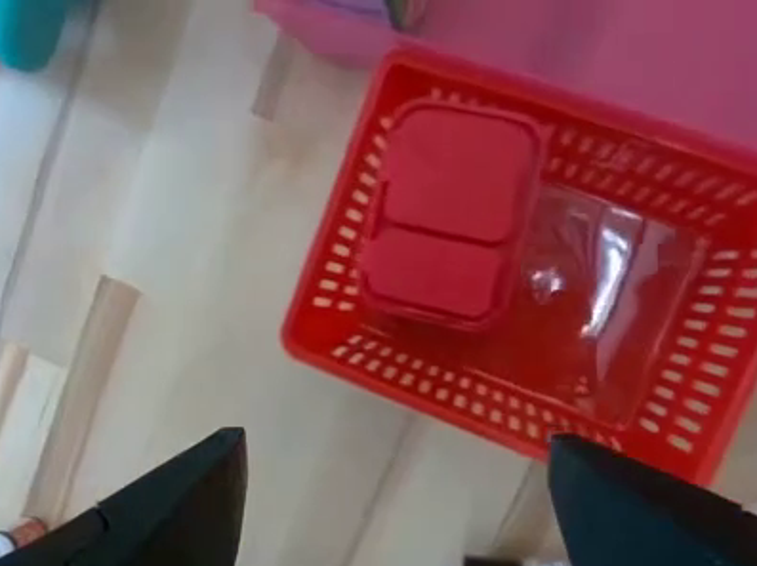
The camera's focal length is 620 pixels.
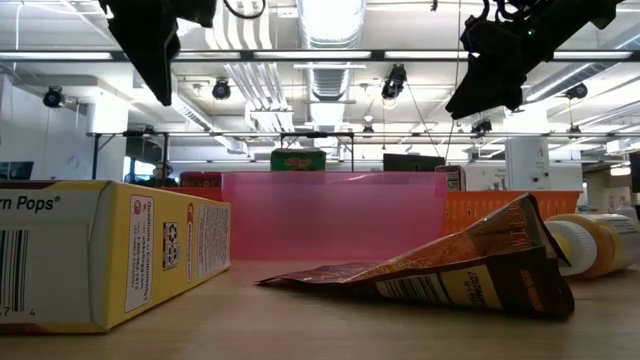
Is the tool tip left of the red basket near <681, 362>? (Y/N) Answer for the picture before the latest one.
Y

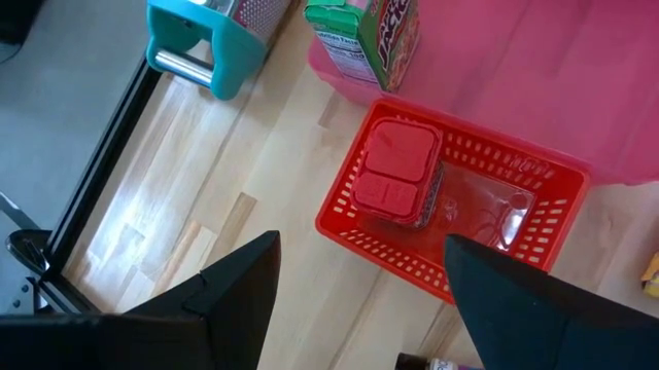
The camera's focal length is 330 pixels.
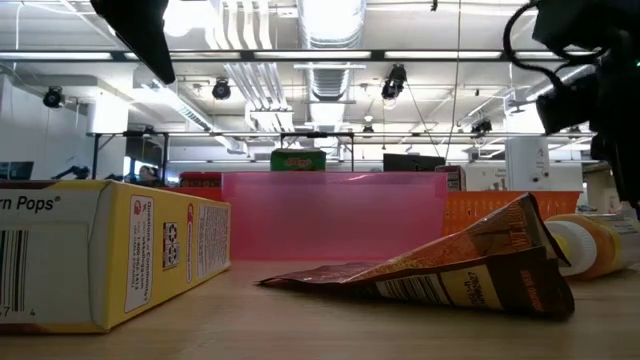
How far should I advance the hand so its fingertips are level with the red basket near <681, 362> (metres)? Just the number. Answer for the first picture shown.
0.121

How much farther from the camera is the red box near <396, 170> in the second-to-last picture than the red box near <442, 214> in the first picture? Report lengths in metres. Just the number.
0.029

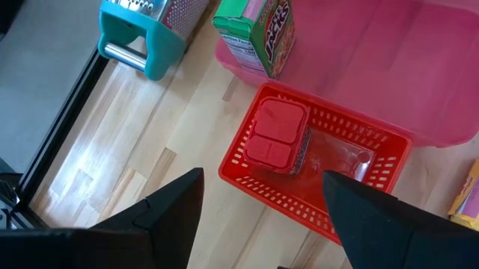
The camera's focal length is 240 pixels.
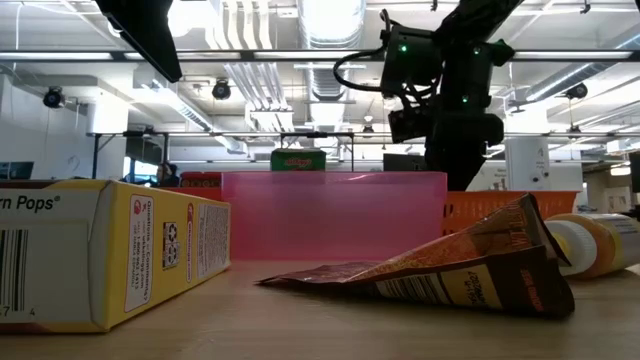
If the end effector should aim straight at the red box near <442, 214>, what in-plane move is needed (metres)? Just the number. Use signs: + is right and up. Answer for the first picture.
(0.019, 0.030)

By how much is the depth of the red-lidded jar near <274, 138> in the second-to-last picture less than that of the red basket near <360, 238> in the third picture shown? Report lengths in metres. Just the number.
0.050

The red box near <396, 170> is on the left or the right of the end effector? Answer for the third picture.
right

